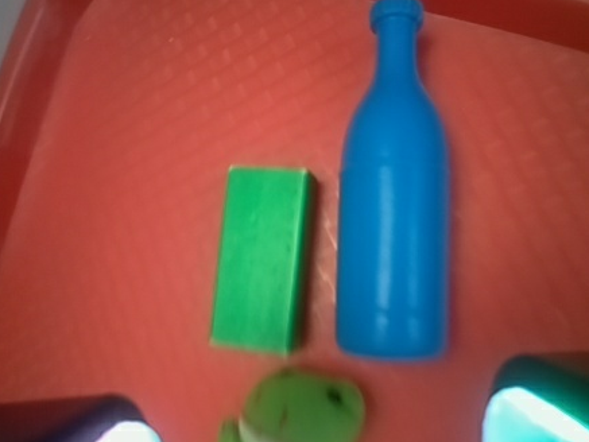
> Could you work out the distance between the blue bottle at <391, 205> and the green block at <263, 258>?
They're about 0.043 m apart.
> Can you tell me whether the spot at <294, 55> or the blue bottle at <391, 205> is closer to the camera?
The blue bottle at <391, 205>, I think.
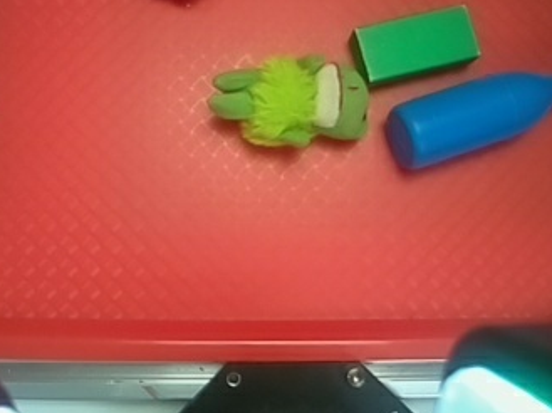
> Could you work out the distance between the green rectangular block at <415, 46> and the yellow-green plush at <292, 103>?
They're about 0.073 m apart.
